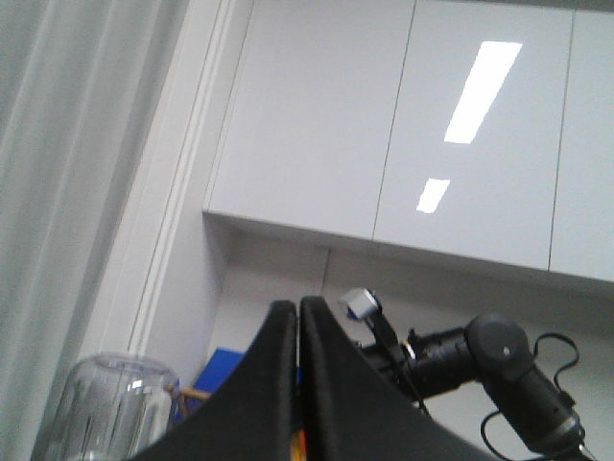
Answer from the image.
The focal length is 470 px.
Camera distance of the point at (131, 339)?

Its depth is about 113.1 centimetres.

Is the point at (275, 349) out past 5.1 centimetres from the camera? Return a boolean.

true

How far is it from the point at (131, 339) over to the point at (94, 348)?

Roughly 13.1 centimetres in a straight line.

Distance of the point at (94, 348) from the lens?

100.7 centimetres, roughly.

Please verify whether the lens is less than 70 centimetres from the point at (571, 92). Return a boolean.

false

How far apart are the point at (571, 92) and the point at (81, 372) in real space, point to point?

Estimated: 132.0 centimetres.

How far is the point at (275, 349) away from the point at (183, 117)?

Approximately 117.9 centimetres.

